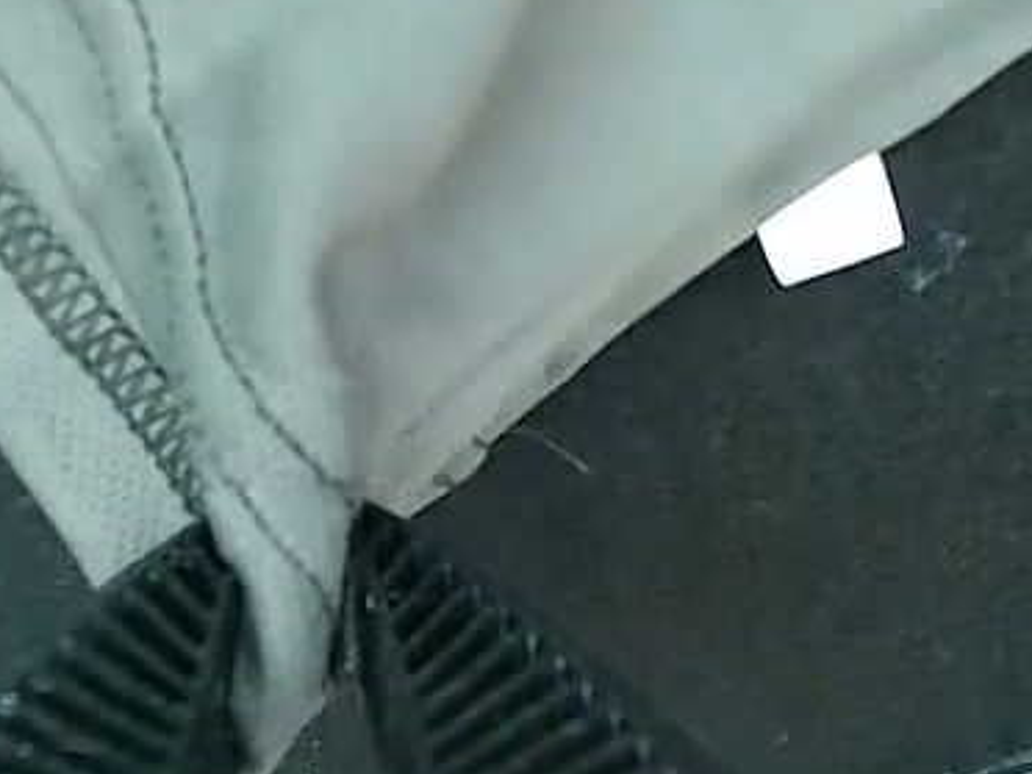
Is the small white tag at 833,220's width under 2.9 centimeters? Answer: yes
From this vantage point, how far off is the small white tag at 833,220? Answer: 5.9 inches
